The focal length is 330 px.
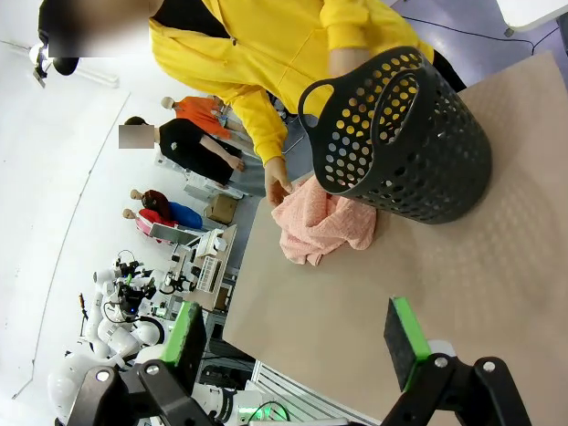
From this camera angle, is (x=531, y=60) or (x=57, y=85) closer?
(x=531, y=60)

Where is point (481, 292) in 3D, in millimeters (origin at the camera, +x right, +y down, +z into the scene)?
(270, 107, 387)

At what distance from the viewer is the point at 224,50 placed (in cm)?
67.0

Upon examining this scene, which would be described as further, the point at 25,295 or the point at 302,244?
the point at 25,295

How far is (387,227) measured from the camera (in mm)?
619

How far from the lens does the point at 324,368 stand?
24.26 inches

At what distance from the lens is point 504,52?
1430mm

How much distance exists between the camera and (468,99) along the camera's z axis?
0.53 metres

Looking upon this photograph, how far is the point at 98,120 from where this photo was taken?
3852 mm

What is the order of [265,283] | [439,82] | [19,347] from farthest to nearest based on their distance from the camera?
[19,347] > [265,283] > [439,82]

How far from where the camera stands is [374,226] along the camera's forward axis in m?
0.66

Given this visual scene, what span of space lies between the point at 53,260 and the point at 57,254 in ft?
0.31

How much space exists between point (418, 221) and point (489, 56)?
67.84 inches

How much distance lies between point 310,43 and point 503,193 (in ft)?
1.62

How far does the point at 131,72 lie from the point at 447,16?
12.534 feet

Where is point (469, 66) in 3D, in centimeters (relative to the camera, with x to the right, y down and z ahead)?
(114.9, -91.6, 168.4)

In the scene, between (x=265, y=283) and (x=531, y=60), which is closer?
(x=531, y=60)

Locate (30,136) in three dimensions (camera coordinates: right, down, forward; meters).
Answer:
(-3.335, -1.034, 3.372)

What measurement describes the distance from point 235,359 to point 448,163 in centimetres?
207.8

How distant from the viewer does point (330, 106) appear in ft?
1.66

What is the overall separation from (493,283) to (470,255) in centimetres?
6.1

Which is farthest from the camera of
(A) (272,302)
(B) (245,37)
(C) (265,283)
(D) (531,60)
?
(C) (265,283)

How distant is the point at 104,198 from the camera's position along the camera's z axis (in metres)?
3.80
